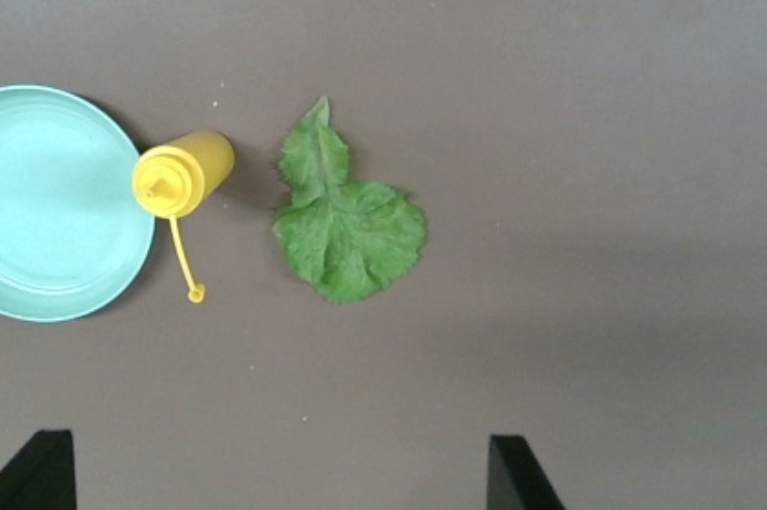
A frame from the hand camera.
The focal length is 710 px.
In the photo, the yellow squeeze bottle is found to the left of the gripper.
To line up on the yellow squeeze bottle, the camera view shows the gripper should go up.
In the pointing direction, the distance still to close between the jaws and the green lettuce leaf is 427 millimetres.
